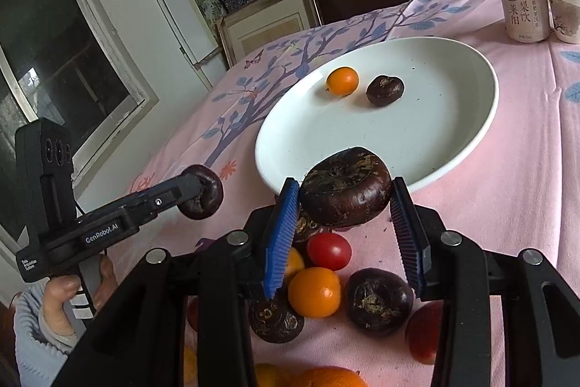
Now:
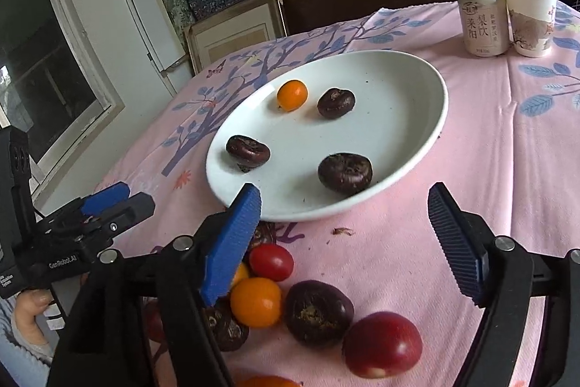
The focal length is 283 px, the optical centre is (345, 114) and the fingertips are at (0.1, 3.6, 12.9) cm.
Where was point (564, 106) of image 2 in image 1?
out of view
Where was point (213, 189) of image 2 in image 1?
[264, 178]
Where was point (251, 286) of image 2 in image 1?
[310, 276]
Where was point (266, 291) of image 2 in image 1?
[326, 280]
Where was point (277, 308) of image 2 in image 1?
[337, 298]
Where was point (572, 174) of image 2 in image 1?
out of view
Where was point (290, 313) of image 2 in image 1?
[350, 302]
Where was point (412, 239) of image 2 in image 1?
[470, 224]
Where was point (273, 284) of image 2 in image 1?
[332, 274]
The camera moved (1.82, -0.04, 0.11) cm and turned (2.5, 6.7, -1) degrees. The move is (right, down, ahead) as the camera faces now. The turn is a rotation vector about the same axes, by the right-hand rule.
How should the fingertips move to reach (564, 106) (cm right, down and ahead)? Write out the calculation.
Match in image 1: out of view, so can't triangulate
Depth by eye ≈ 20.6 cm
Right of the camera ≈ 20.6 cm
Down from the camera ≈ -0.7 cm
Offset = (right, down, depth) - fingertips = (20.6, -0.7, 20.6) - (0.1, 3.6, 12.9) = (20.5, -4.3, 7.7) cm
Between the fingers? no
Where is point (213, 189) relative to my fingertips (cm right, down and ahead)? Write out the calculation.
Match in image 1: (264, 178)
Lens distortion: too large to triangulate
Depth by eye ≈ 22.5 cm
Right of the camera ≈ -11.7 cm
Down from the camera ≈ 6.7 cm
Offset = (right, down, depth) - fingertips = (-11.7, 6.7, 22.5) - (0.1, 3.6, 12.9) = (-11.8, 3.1, 9.6) cm
Between the fingers? no
